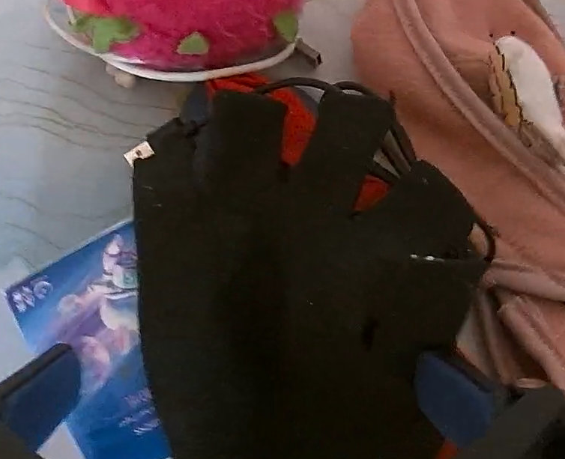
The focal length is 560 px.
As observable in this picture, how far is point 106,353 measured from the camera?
0.517 ft

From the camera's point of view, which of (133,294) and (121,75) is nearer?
(133,294)

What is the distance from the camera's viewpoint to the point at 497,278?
0.19 m

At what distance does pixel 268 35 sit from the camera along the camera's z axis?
0.694 ft

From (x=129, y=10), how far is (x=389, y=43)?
10.3 cm

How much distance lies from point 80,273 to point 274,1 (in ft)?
0.41

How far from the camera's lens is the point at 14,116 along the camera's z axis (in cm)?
22.8

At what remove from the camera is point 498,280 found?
0.627 feet

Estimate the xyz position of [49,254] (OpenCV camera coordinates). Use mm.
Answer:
(-88, 10, 200)

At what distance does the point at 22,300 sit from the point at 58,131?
0.09 meters

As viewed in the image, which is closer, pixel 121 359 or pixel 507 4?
pixel 121 359

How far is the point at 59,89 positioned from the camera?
23.7 centimetres

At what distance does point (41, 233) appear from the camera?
20.3cm

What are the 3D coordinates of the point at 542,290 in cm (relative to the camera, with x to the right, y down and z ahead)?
(9.2, 2.2, 18.3)

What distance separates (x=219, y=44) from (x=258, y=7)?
21mm

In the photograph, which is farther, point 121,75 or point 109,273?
point 121,75

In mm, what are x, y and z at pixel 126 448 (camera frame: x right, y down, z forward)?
(-43, 62, 146)

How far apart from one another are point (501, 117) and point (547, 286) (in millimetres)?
65

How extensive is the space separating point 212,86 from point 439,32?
0.10 m

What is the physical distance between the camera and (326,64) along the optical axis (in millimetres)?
261

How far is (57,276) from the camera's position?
0.17m
